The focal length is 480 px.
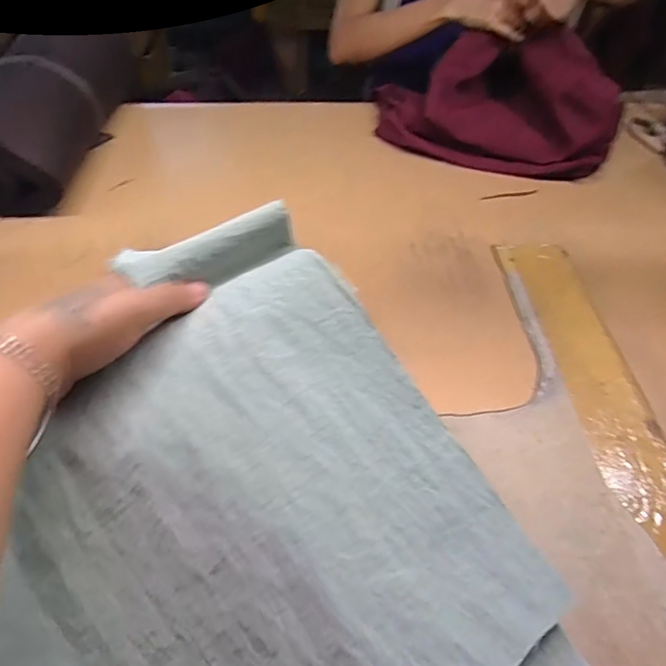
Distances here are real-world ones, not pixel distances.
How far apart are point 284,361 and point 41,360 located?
11.0cm

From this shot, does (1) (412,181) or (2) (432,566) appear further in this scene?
(1) (412,181)

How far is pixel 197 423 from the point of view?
232 millimetres

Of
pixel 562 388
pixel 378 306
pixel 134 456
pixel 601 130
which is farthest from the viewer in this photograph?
pixel 601 130

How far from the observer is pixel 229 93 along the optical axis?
41.42 inches

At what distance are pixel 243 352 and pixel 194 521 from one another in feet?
0.275

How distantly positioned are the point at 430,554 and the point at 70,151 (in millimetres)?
675

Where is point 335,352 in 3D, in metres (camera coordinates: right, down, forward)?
(0.002, 0.011, 0.257)

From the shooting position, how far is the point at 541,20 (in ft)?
2.291

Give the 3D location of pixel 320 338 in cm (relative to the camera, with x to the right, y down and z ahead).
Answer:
(-0.7, 0.3, 25.9)

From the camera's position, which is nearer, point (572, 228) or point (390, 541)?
point (390, 541)

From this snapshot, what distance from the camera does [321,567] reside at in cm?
19.8

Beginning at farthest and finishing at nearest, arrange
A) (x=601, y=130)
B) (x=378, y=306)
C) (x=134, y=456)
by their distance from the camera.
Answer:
1. (x=601, y=130)
2. (x=378, y=306)
3. (x=134, y=456)

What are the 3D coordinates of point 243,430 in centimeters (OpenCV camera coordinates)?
(-4.3, 4.6, 22.8)

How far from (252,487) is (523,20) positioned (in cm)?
79.4

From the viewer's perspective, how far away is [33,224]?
613 millimetres

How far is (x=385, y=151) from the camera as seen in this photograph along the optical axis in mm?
761

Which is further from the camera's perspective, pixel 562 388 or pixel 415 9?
pixel 415 9

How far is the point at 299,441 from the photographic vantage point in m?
0.225

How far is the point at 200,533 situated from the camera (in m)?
0.216

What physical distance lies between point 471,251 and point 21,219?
58.0cm

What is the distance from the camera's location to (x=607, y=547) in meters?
0.366

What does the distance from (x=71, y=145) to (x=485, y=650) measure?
71.7 cm
